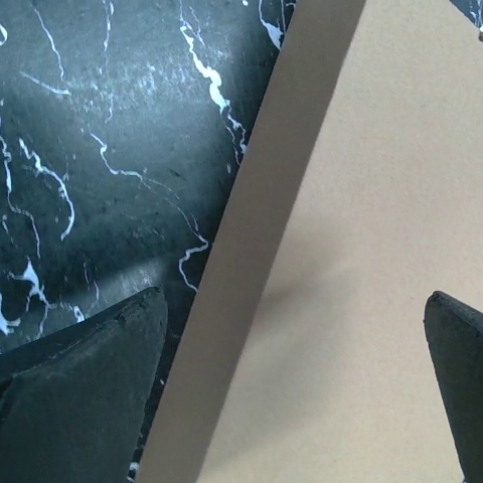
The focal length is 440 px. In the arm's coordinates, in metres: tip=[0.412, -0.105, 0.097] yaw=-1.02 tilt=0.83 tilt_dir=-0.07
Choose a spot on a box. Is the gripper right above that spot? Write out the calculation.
Box: at (414, 158)
Where the gripper would land: (272, 285)
Offset right in the picture ≈ 0.068 m
Offset up in the picture ≈ 0.045 m
Picture right, in the arm's axes = (cos(yaw), sin(yaw)) = (cos(-1.02), sin(-1.02)) = (0.523, -0.852)
Picture up, in the arm's axes = (-sin(yaw), cos(yaw)) = (0.852, 0.523)
Move = offset right · picture right + offset up · picture up = 0.068 · (0.523, -0.852) + 0.045 · (0.852, 0.523) = (0.074, -0.034) m
Target = tip + move = (0.412, -0.105) + (0.074, -0.034) = (0.486, -0.139) m
Length of the move = √(0.074² + (-0.034)²) = 0.081 m
Lined up (within 0.02 m)? 0.081 ≥ 0.02, so no
